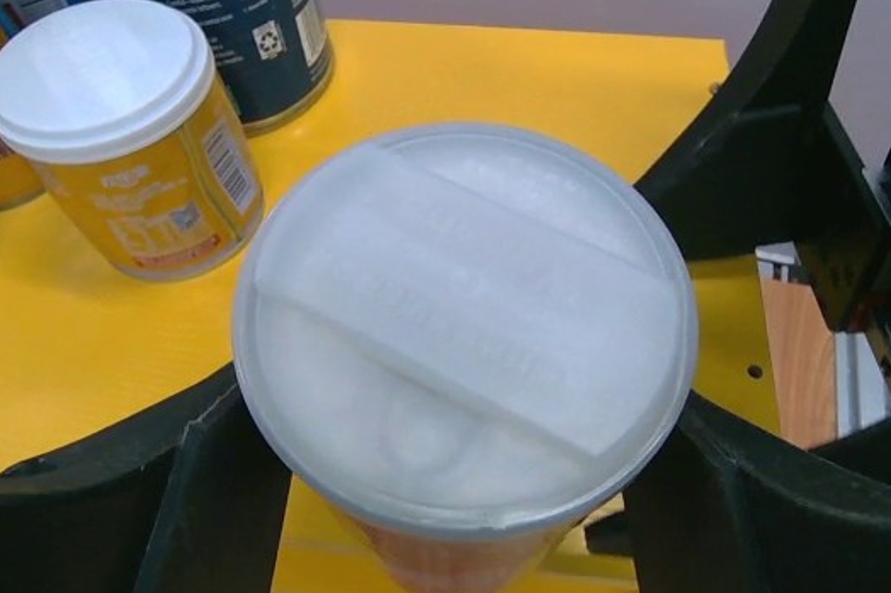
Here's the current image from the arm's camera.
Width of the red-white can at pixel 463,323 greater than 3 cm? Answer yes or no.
Yes

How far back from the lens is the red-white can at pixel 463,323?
Approx. 0.094 m

